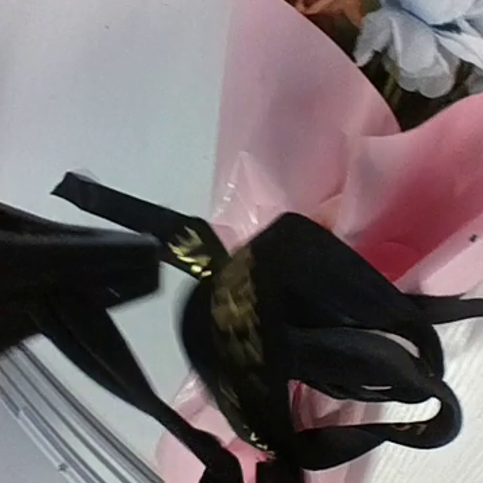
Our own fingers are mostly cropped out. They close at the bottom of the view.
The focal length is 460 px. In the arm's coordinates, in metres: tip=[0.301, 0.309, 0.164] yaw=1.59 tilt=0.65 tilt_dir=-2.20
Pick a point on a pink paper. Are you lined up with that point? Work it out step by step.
Pink paper: pixel (437, 202)
Where the gripper would land if lowered vertically: (367, 365)
Offset right in the picture ≈ 0.021 m
Offset up in the picture ≈ 0.061 m
Picture right, in the arm's axes = (cos(yaw), sin(yaw)) = (cos(1.59), sin(1.59)) = (-0.019, 1.000)
Picture up, in the arm's axes = (-sin(yaw), cos(yaw)) = (-1.000, -0.019)
Move = offset right × picture right + offset up × picture up = 0.021 × (-0.019, 1.000) + 0.061 × (-1.000, -0.019) = (-0.061, 0.020) m
Goal = tip + move = (0.301, 0.309) + (-0.061, 0.020) = (0.240, 0.329) m
Distance to move = √((-0.061)² + 0.020²) = 0.064 m
Lined up (within 0.02 m)? 0.064 ≥ 0.02, so no
